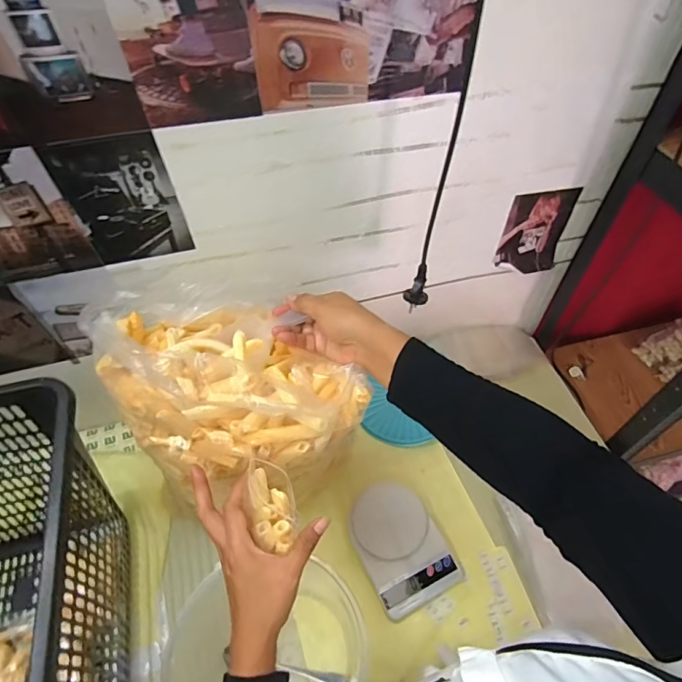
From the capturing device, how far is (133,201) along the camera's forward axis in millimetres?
536

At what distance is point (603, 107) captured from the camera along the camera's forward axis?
58.5cm

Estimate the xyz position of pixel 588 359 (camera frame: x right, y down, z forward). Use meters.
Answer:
(0.583, 0.045, 1.003)

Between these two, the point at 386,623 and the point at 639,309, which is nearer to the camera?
the point at 386,623

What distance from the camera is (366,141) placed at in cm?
54.7

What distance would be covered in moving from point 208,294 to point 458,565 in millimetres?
562

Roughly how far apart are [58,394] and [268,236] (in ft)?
1.06

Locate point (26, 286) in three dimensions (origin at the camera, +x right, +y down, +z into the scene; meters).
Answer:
(-0.407, -0.069, 0.591)

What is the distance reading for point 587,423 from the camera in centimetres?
80.4

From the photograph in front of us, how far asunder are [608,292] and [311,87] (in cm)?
83.4

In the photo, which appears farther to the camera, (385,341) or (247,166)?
(247,166)

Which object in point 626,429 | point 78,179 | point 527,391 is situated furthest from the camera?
point 527,391

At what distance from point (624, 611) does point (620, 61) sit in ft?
1.98

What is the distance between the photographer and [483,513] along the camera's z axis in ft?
2.30

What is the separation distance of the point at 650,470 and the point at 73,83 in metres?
1.63

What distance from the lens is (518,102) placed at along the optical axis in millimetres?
548

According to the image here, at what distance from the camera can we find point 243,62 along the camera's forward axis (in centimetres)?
45.4

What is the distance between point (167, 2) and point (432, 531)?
2.362 feet

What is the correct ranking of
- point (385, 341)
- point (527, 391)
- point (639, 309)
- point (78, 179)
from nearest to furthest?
1. point (385, 341)
2. point (78, 179)
3. point (527, 391)
4. point (639, 309)

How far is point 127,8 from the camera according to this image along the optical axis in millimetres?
405

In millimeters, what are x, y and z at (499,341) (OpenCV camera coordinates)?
(323, 2, 874)

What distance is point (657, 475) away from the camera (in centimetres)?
129.9

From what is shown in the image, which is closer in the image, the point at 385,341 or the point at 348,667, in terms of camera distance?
the point at 385,341
